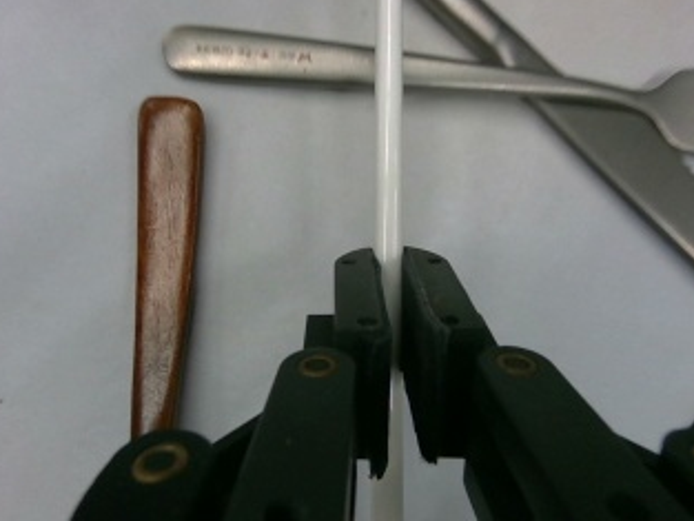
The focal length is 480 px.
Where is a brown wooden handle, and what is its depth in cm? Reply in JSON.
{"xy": [169, 116], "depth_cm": 12.0}
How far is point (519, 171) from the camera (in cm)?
13.3
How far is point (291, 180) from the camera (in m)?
0.128
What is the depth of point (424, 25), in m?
0.132
